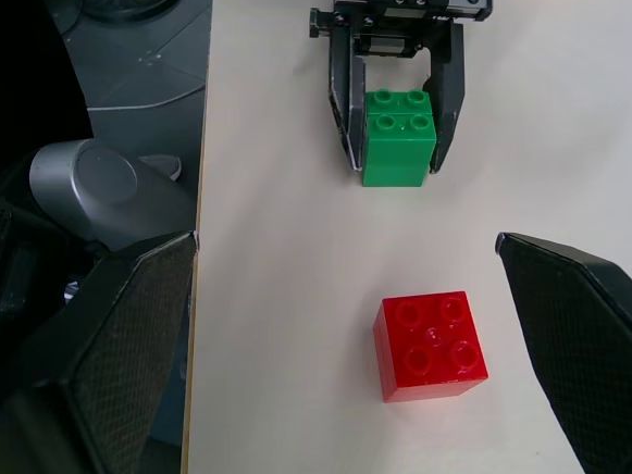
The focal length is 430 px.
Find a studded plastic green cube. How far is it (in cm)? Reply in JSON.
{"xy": [400, 134], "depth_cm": 19.0}
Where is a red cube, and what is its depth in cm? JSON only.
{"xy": [428, 346], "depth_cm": 14.3}
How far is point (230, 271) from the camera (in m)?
0.195
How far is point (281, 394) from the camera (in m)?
0.170
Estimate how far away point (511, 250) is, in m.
0.096
